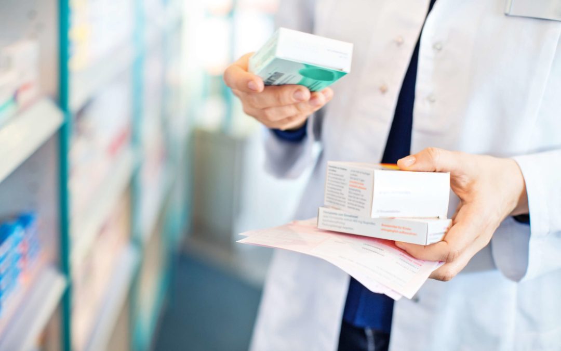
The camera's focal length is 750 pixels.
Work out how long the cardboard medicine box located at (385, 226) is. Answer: 11 cm.
